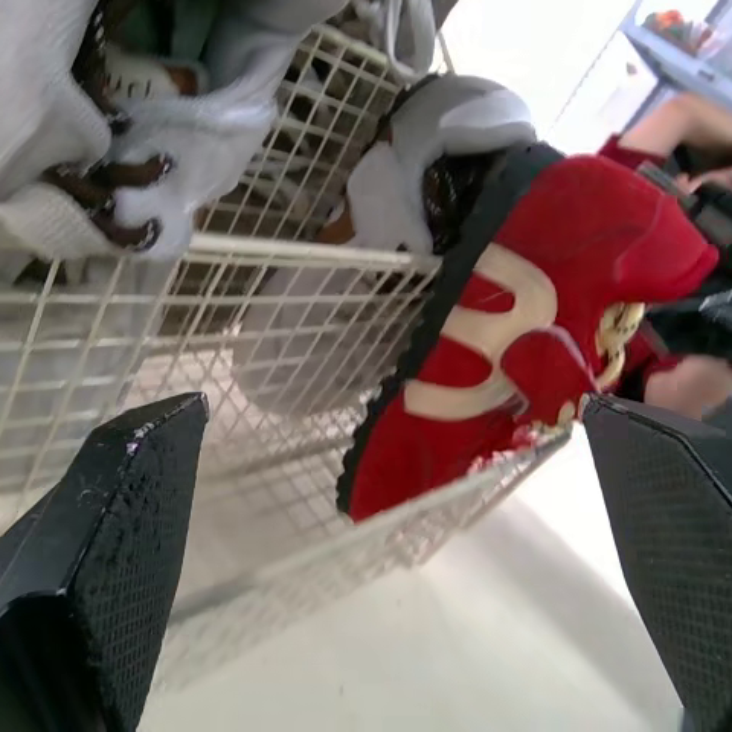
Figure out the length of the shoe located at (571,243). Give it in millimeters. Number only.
158
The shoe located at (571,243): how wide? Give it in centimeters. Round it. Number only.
6
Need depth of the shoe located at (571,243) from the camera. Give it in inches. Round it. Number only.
7
